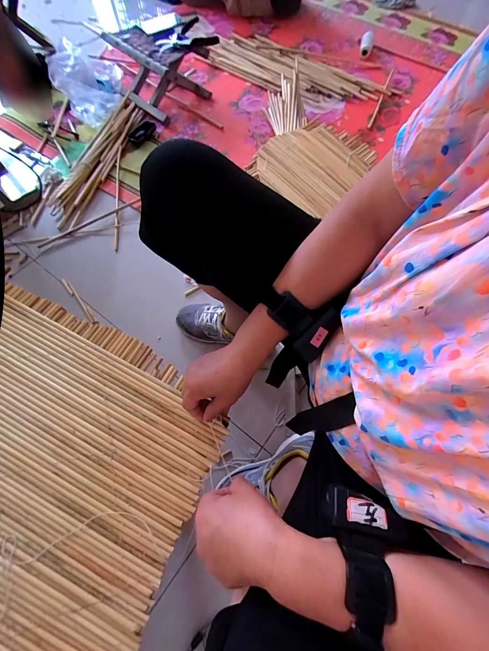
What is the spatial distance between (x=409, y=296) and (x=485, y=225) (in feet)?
0.20

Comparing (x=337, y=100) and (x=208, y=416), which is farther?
(x=337, y=100)

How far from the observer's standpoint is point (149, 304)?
2.489 ft

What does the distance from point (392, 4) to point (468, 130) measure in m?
1.95

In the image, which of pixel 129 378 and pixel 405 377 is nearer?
pixel 405 377

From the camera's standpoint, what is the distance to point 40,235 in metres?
0.82

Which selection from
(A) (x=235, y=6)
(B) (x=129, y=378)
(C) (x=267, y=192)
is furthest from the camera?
(A) (x=235, y=6)

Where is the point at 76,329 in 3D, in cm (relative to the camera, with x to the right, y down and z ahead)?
(-27.9, 0.7, 47.2)

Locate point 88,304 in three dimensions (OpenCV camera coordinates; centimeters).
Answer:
(-41.0, -5.5, 74.5)

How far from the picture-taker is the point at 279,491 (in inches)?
19.91

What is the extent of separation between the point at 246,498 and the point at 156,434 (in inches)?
6.94

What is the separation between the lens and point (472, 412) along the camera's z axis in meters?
0.19

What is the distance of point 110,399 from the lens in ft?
1.39

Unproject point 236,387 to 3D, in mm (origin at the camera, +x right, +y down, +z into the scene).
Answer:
(-10, 78, 357)

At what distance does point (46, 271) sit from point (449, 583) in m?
0.96

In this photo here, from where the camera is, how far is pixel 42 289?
75.3cm

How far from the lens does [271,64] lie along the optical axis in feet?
3.70

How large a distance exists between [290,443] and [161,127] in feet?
3.57

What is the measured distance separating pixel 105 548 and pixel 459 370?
43.3cm

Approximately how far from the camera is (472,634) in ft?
0.65

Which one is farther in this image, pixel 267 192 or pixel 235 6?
pixel 235 6

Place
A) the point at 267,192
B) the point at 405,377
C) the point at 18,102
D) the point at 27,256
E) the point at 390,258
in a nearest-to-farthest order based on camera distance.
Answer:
the point at 405,377 < the point at 390,258 < the point at 267,192 < the point at 27,256 < the point at 18,102

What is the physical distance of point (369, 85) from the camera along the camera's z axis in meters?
1.14
